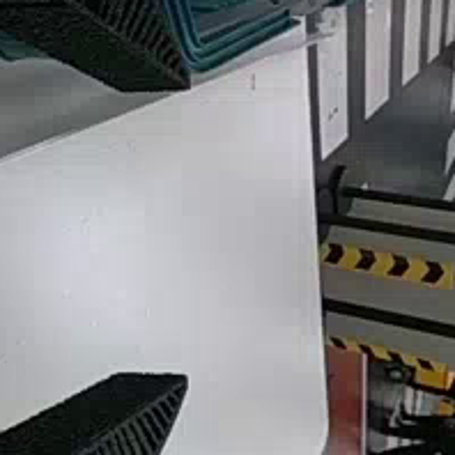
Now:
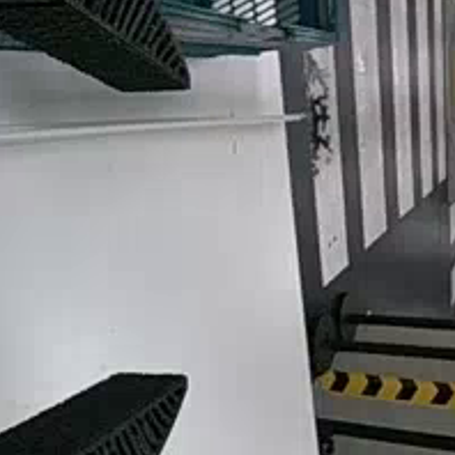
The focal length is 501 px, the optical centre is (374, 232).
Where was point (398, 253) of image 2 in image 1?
[397, 124]
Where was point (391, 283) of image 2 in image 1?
[389, 155]
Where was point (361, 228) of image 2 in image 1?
[363, 98]
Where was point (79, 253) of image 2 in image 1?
[97, 250]
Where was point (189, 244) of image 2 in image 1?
[209, 206]
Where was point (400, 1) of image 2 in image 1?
out of view
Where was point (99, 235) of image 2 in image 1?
[117, 224]
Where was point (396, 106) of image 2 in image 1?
out of view
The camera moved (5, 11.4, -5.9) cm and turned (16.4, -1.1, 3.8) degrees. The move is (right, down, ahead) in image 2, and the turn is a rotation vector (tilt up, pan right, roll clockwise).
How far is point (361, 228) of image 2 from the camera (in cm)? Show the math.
Match in image 1: (363, 98)
Lens distortion: small
With the camera's turn undone = (363, 98) rotated by (-16.4, 1.1, -3.8) degrees = (369, 245)
Disparity in y = 245 - 228 = 17 px
Pixels from centre = 245 - 232 = 13 px
Depth = (focal length * move down - pixels from centre * move ahead) / disparity = (501 * 11.4 - 13 * (-5.9)) / 17 = (5711.4 - (-76.7)) / 17 = 5788.1 / 17 = 340.5 cm
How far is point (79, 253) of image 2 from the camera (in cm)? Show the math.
Match in image 1: (97, 250)
Lens distortion: small
With the camera's turn undone = (97, 250) rotated by (-16.4, 1.1, -3.8) degrees = (100, 418)
Disparity in y = 418 - 253 = 165 px
Pixels from centre = 418 - 232 = 186 px
Depth = (focal length * move down - pixels from centre * move ahead) / disparity = (501 * 11.4 - 186 * (-5.9)) / 165 = (5711.4 - (-1097.4)) / 165 = 6808.8 / 165 = 41.3 cm
